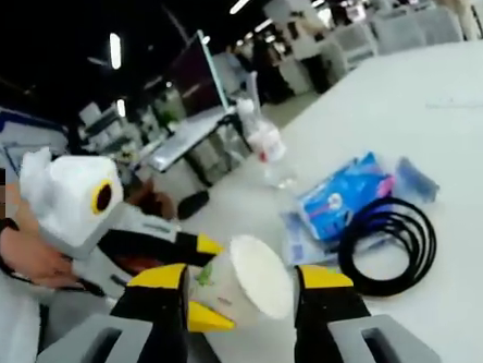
depth check: moving the bottle to the cup, does it go closer to the camera or farther from it?
(A) farther
(B) closer
Answer: (B)
Is the bottle narrow enough to fit in the gripper, which opens to 0.09 m?
(A) No
(B) Yes
Answer: (B)
To place the cup at the bottle, would a person move it down or up in the picture?
(A) up
(B) down
Answer: (A)
